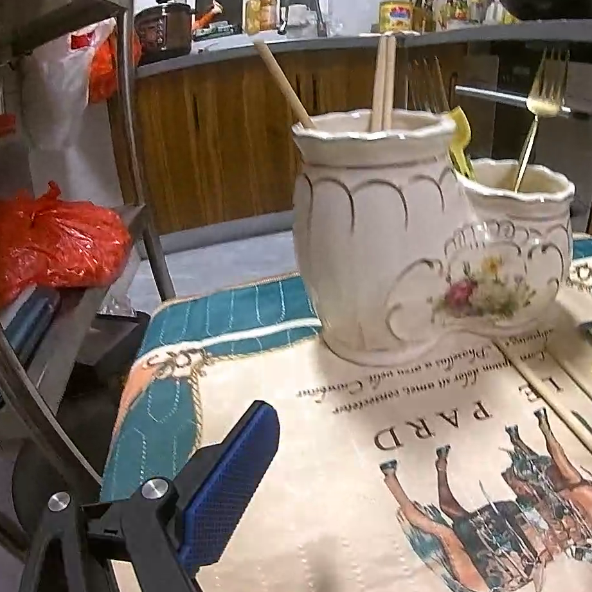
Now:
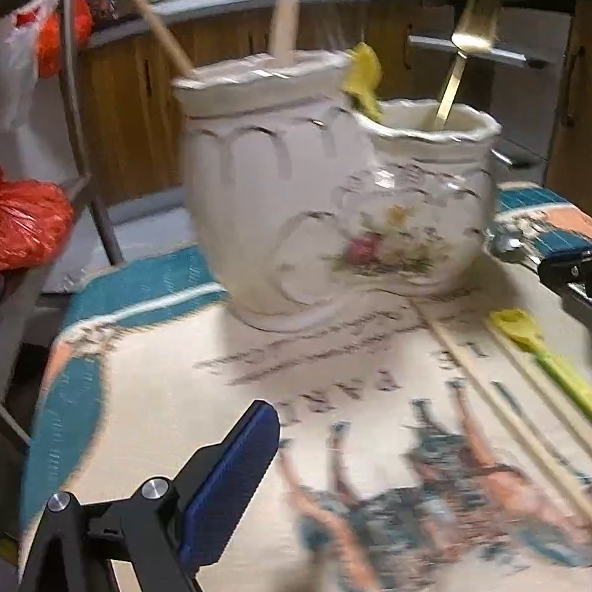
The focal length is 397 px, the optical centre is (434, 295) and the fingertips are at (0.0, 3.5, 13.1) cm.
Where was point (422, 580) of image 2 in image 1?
[523, 578]
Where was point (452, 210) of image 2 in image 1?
[538, 262]
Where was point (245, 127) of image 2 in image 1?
[371, 180]
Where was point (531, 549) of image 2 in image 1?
out of view
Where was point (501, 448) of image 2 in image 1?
[582, 466]
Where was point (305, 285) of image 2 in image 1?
[408, 324]
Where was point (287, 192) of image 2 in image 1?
[406, 241]
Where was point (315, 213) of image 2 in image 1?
[429, 261]
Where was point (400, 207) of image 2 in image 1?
[494, 257]
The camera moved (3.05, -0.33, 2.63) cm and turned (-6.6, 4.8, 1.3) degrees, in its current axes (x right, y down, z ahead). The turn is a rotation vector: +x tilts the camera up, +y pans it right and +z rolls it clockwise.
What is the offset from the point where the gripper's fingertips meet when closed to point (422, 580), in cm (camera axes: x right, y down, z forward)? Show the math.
In image 1: (523, 578)
Lens distortion: too large to triangulate
Depth ≈ 11.1 cm
Right of the camera ≈ -0.4 cm
Down from the camera ≈ 9.8 cm
Offset = (right, down, depth) - fingertips = (-0.4, 9.8, 11.1) - (0.0, 3.5, 13.1) = (-0.4, 6.3, -2.0) cm
Would closing now pinch that exact spot? no
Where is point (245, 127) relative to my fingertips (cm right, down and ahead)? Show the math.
In image 1: (371, 180)
Lens distortion: too large to triangulate
Depth ≈ 13.0 cm
Right of the camera ≈ -7.3 cm
Down from the camera ≈ -6.5 cm
Offset = (right, down, depth) - fingertips = (-7.3, -6.5, 13.0) - (0.0, 3.5, 13.1) = (-7.3, -10.0, -0.1) cm
Would closing now pinch that exact spot? no
